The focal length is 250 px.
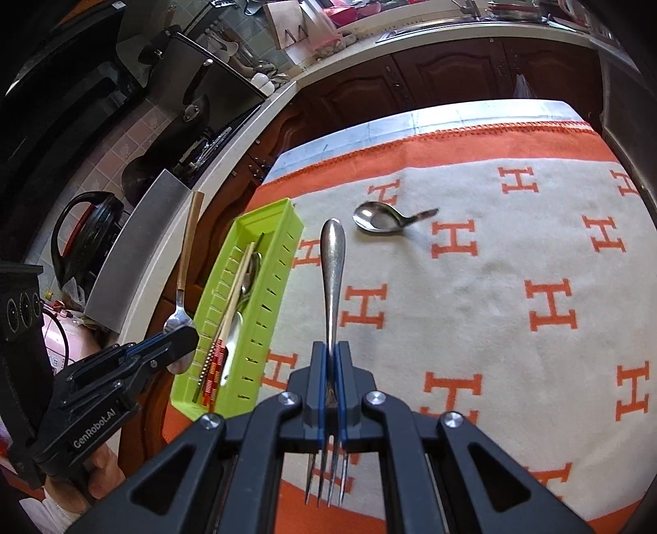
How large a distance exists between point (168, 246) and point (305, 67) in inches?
37.20

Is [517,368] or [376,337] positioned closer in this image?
[517,368]

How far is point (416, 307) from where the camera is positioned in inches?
8.22

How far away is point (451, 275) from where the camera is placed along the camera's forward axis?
205mm

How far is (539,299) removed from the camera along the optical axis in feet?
0.495

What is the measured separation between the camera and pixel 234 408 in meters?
0.216

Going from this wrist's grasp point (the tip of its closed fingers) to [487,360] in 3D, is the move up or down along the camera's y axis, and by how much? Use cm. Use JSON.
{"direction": "down", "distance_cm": 2.2}

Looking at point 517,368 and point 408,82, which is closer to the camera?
point 517,368

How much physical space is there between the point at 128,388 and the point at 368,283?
21.8 cm

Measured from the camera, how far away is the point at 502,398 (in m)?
0.136

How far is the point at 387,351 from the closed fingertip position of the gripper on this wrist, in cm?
9.1

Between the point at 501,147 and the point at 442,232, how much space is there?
16.7 cm

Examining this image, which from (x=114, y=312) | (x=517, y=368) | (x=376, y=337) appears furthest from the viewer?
(x=114, y=312)

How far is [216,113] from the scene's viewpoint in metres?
0.748

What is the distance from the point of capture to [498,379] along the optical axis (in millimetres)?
145

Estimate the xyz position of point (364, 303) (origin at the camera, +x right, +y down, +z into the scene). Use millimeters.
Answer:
(33, 19, 239)

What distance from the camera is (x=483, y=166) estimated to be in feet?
0.780

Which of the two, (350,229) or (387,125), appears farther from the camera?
(387,125)

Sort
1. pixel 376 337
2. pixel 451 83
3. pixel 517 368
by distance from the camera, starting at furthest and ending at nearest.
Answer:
pixel 451 83 → pixel 376 337 → pixel 517 368

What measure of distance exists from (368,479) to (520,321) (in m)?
0.173

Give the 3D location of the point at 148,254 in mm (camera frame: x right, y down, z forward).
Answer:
(-369, -59, 414)

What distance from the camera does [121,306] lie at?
0.363 meters

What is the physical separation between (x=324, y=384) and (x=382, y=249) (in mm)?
193

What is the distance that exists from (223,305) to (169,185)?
0.330 meters

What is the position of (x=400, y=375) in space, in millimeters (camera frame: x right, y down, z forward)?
(57, 74, 187)

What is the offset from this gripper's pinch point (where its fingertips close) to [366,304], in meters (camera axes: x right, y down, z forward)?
(0.034, -0.016, 0.107)

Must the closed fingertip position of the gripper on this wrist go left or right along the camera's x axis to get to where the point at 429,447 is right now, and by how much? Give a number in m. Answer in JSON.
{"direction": "right", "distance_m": 0.031}
